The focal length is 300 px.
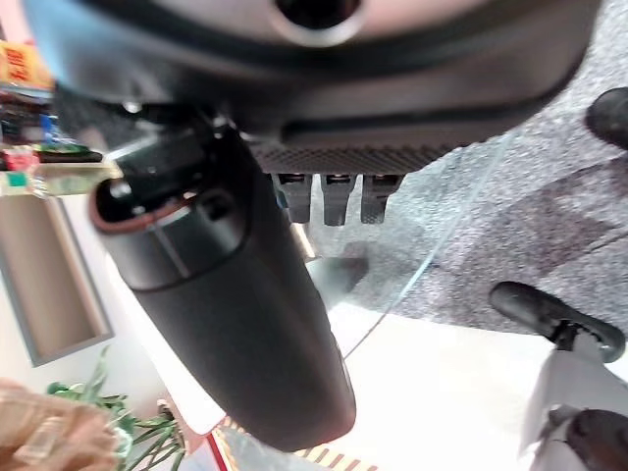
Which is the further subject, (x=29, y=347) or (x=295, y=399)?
(x=29, y=347)

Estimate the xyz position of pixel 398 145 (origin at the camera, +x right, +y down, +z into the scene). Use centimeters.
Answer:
(1.7, -2.0, 6.0)

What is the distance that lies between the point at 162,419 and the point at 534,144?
146.7 centimetres

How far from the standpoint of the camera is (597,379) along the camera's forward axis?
1.080 feet

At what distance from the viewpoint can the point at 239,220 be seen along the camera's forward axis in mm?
63

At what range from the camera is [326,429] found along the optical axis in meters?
0.104

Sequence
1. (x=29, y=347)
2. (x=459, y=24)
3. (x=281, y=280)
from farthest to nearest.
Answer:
(x=29, y=347) → (x=281, y=280) → (x=459, y=24)

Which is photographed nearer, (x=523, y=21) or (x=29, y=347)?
(x=523, y=21)

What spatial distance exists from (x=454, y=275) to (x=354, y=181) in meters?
0.538

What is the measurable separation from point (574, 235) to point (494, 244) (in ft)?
0.374

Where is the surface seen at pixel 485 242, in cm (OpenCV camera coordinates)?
(32.3, -0.2, 55.6)

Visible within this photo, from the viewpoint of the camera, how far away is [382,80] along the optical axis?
0.147 feet

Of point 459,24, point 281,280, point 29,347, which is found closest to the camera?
point 459,24

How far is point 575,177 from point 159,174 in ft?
1.991

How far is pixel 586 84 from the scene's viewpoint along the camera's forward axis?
0.436 meters

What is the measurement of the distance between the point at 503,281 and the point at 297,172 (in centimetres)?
59.0

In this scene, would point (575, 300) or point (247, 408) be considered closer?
point (247, 408)

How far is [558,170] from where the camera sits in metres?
0.474

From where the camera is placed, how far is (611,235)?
0.448m

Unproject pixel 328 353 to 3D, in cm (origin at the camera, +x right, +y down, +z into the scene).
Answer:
(0.5, 3.5, 9.3)

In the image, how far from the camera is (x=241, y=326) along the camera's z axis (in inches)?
2.82

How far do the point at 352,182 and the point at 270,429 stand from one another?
0.345 feet

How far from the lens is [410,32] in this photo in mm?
40
